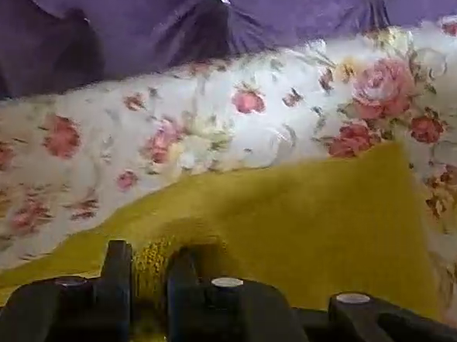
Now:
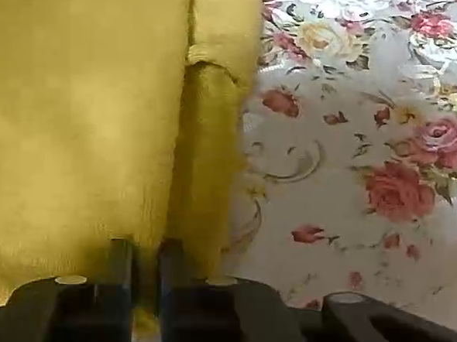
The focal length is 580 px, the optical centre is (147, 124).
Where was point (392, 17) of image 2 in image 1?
out of view
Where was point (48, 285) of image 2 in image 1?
on the gripper
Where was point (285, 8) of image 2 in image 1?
out of view
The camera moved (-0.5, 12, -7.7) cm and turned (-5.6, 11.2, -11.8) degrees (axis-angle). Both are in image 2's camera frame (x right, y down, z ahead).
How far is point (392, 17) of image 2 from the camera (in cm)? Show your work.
In image 1: out of view, so can't triangulate
Depth ≈ 23.8 cm
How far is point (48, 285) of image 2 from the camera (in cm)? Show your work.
In image 1: it moves with the camera, so can't triangulate
Depth ≈ 9.4 cm
